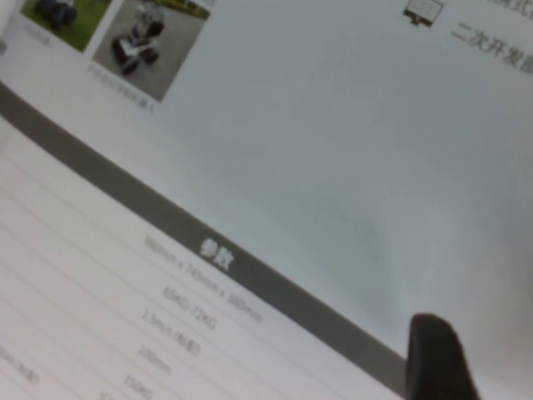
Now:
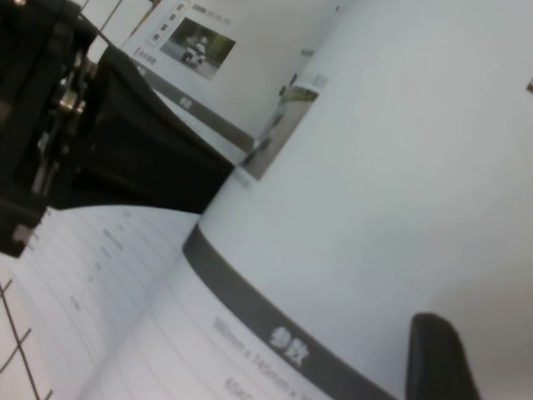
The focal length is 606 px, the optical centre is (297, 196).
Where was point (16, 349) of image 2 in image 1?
out of view
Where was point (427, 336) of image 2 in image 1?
on the gripper
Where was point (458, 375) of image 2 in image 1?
on the gripper
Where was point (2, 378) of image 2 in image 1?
out of view
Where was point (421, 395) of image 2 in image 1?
on the gripper
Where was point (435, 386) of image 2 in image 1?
on the gripper
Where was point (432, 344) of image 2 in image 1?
on the gripper
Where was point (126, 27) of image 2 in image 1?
out of view
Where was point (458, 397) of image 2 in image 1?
on the gripper
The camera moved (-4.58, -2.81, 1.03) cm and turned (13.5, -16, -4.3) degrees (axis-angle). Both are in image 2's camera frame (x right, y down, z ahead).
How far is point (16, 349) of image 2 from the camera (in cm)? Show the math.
Match in image 1: out of view, so can't triangulate
Estimated depth ≈ 28.2 cm
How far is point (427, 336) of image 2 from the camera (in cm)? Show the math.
Match in image 1: it moves with the camera, so can't triangulate
Estimated depth ≈ 10.3 cm
